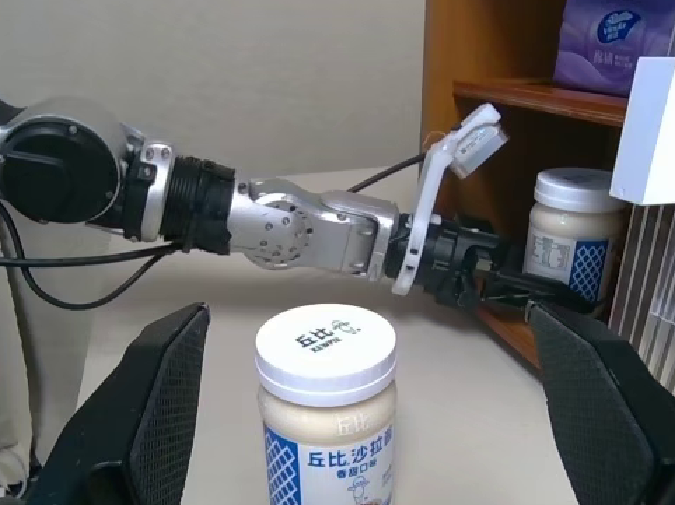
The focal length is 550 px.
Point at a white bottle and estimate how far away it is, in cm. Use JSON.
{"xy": [326, 395], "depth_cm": 19.3}
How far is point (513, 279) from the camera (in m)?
0.332
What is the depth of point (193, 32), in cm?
84.6
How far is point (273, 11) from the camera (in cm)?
85.0
